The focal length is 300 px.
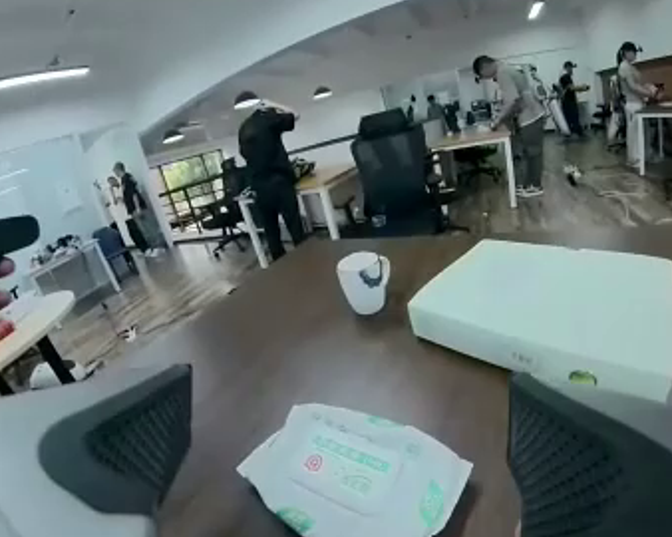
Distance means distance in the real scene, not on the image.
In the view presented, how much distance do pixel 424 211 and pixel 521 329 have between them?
1721 mm

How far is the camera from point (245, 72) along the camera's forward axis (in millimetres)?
3232

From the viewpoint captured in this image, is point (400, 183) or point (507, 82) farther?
point (507, 82)

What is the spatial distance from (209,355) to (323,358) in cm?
23.7

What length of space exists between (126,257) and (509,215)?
5.588 m

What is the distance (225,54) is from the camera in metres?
3.110

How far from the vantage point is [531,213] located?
2.427 metres

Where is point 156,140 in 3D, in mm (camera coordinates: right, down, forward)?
(-3367, -2288, 4798)

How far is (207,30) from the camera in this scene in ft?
9.941

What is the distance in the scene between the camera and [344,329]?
52.1 cm

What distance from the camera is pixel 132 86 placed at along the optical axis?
13.457 feet

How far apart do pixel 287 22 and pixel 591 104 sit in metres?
5.549

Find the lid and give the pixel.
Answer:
[352, 474]

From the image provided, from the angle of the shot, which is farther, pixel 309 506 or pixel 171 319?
pixel 171 319

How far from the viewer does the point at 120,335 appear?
100.72 inches

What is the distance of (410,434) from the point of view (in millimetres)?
272

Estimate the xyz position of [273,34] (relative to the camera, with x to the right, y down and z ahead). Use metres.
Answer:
(-0.734, -2.591, 2.745)

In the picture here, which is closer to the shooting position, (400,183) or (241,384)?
(241,384)
